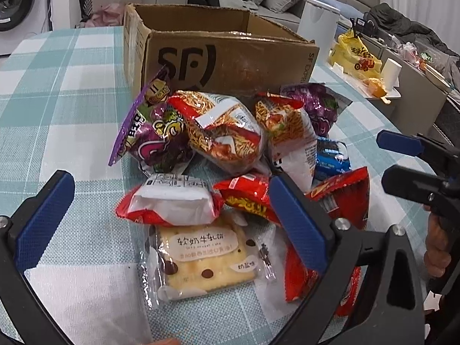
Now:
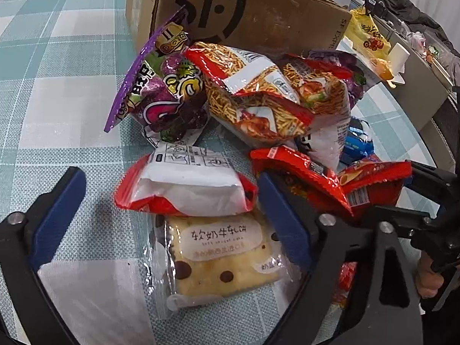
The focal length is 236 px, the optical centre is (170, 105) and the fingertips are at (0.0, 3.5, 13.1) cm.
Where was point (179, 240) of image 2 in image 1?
[167, 245]
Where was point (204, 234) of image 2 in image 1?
[187, 240]
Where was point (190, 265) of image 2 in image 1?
[176, 265]
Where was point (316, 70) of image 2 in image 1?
[279, 104]
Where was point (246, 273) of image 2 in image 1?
[225, 271]
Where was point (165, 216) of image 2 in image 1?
[156, 226]
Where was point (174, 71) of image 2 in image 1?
[160, 117]
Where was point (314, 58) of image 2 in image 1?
[286, 92]
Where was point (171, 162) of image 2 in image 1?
[158, 185]
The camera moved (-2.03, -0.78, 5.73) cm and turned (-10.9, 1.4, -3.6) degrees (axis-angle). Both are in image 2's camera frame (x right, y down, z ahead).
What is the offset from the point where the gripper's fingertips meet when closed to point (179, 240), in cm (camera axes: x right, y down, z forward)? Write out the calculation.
Match in image 1: (167, 245)
Lens distortion: too large to triangulate
Depth by eye ≈ 14.9 cm
Right of the camera ≈ 0.6 cm
Down from the camera ≈ 9.7 cm
Offset = (right, down, depth) - fingertips = (0.6, 9.7, 14.9) - (0.0, 3.5, 13.1) = (0.6, 6.2, 1.8) cm
Between the fingers? no
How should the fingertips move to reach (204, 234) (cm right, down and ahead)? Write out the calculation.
Match in image 1: (187, 240)
Lens distortion: too large to triangulate
Depth by eye ≈ 15.3 cm
Right of the camera ≈ 2.5 cm
Down from the camera ≈ 9.5 cm
Offset = (right, down, depth) - fingertips = (2.5, 9.5, 15.3) - (0.0, 3.5, 13.1) = (2.5, 6.0, 2.2) cm
Between the fingers? no
